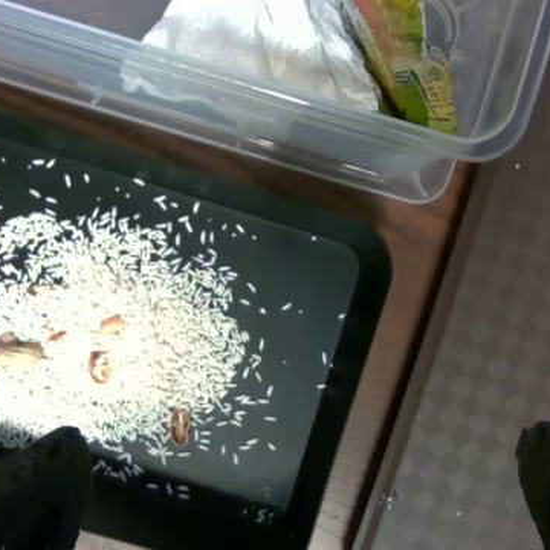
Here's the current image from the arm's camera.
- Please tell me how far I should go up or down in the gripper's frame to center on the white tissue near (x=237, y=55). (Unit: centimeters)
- up 6.1cm
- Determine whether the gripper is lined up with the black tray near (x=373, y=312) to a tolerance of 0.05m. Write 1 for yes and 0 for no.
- 0
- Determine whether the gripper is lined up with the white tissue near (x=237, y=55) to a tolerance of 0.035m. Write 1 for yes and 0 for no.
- 0
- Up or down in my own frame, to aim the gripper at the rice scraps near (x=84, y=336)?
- down
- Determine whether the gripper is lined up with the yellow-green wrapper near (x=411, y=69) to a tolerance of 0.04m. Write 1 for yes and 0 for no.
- 0
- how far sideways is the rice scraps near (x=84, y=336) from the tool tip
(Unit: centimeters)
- left 12.2cm
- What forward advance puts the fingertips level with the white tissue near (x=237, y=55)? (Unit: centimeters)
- 22.3cm
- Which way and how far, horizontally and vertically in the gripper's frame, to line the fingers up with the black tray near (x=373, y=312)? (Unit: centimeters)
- right 4.0cm, then down 6.7cm
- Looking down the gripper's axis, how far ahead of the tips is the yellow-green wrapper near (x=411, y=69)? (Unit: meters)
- 0.177m
